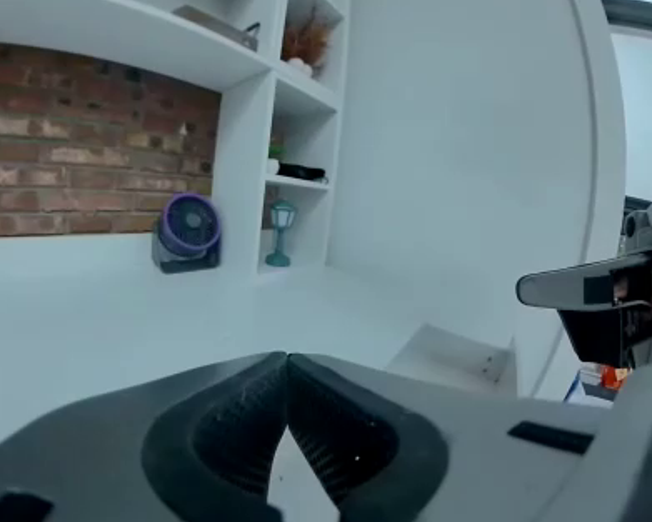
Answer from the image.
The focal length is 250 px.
Seen from the camera, which is farther off, the spot at pixel [139, 205] or the spot at pixel [469, 259]?
the spot at pixel [469, 259]

Say the depth of the spot at pixel [260, 175]. Use millimeters.
525 mm

What distance is there between the spot at pixel [431, 129] and the spot at pixel [467, 147] in millimeters?
125 mm

Let me know the depth of the spot at pixel [467, 147]. Use millimeters.
657 mm

